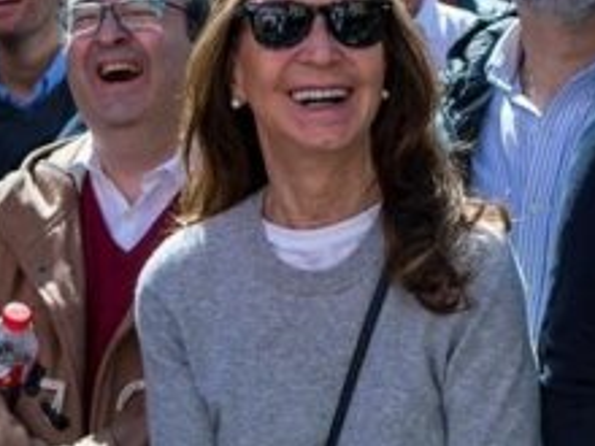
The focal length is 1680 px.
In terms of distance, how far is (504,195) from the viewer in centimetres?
386

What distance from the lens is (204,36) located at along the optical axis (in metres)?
3.22

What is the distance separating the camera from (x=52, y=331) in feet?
11.5

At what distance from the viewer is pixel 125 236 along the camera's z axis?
3.61 meters

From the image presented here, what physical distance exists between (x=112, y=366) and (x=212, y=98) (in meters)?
0.62

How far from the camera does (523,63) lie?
4.11 m

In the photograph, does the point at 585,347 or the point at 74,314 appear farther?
the point at 74,314

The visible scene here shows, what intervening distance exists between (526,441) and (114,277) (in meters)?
1.05

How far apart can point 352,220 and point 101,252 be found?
28.5 inches

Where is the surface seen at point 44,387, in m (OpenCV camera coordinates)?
(-0.52, 0.34, 3.49)

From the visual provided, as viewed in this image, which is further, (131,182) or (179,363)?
(131,182)

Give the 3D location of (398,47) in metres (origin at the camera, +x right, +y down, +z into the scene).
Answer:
(0.19, -0.33, 3.18)

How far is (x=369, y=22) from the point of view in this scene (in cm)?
312

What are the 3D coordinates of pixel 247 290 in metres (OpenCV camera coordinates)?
(-0.09, 0.12, 3.01)

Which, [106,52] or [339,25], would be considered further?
[106,52]

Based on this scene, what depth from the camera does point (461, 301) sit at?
292cm

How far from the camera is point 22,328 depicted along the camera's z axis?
344 cm

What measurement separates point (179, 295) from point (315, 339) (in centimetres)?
27

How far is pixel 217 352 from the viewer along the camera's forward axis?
2.99m

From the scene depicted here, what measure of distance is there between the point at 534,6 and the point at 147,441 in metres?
1.44

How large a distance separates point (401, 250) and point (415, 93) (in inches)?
14.1
